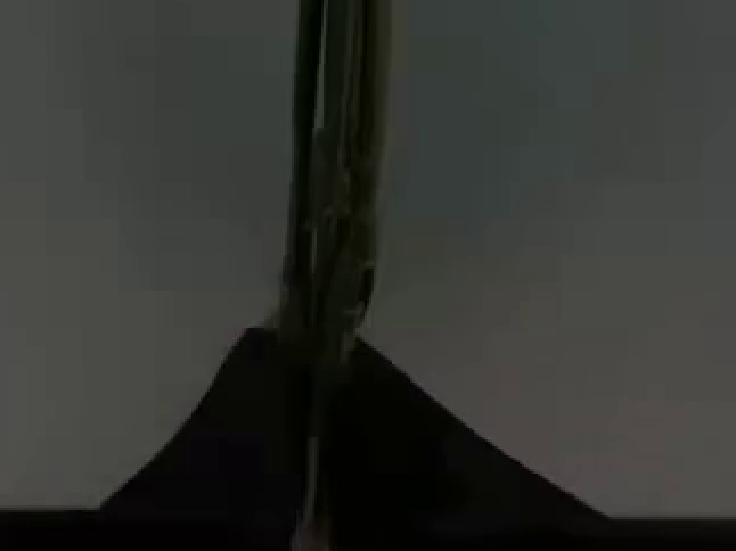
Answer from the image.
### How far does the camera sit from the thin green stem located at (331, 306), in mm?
Roughly 108 millimeters

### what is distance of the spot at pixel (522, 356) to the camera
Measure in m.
Roughly 0.119 meters

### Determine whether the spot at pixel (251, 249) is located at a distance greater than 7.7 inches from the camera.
No

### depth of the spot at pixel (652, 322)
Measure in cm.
Roughly 11.6 centimeters

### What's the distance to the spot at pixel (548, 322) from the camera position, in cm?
Roughly 11.5 centimeters

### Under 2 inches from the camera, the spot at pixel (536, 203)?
No

